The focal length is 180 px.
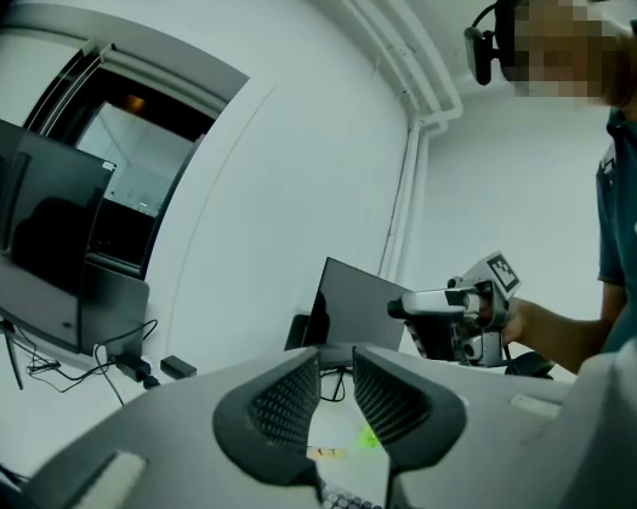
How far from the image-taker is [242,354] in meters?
0.622

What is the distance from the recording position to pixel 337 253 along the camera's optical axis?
0.905 metres

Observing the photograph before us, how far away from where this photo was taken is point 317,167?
2.626 ft

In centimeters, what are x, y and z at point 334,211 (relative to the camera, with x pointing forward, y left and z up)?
(87.7, -7.4, 21.1)

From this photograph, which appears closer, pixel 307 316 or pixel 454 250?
pixel 307 316

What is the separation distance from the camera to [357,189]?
97.2cm

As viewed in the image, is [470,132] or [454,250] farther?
[470,132]

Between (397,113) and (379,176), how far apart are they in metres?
0.756

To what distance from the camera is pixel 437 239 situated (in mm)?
1174

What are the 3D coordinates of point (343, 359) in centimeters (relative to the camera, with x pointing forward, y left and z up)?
(62.1, -8.9, -39.4)

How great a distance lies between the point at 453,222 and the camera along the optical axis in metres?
1.123

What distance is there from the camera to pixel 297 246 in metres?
0.765

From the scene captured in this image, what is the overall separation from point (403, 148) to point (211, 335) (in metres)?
1.723

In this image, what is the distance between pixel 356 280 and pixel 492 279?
0.477 m

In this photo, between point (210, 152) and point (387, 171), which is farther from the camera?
point (387, 171)

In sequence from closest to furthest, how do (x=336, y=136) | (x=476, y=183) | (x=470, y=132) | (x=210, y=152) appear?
(x=210, y=152) → (x=336, y=136) → (x=476, y=183) → (x=470, y=132)

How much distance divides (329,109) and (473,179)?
1190mm

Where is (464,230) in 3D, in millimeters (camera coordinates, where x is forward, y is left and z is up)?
(1051, -1015, 178)

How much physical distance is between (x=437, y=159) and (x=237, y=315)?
1.891 m

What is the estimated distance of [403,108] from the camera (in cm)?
130.9

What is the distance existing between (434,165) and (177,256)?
1.869 metres

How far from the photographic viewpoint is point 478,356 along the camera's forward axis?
0.166 m

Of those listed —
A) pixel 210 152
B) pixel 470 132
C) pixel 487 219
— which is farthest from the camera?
pixel 470 132
